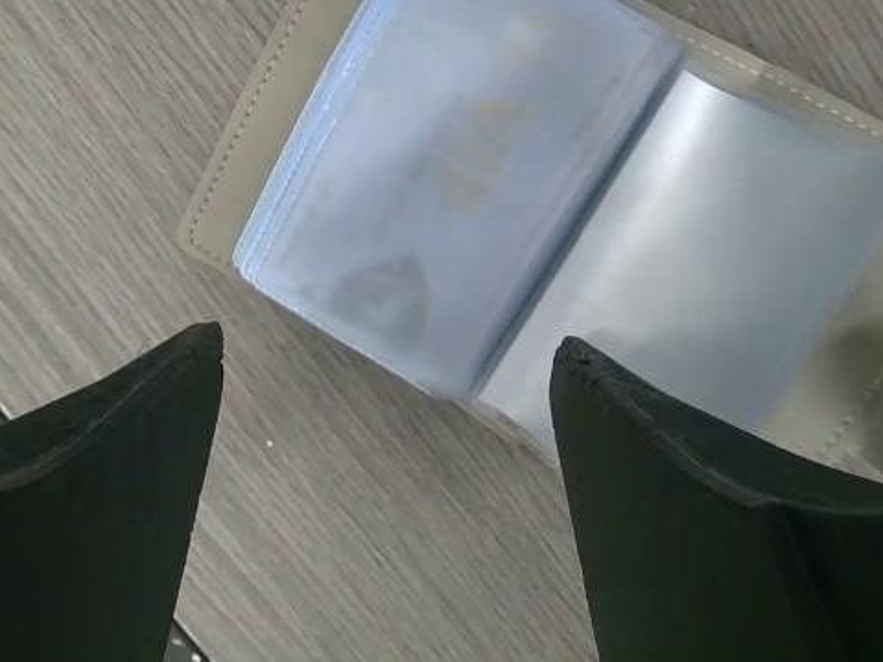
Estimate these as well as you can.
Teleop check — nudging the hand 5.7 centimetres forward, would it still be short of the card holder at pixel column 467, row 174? No
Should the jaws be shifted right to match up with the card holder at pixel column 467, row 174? Yes
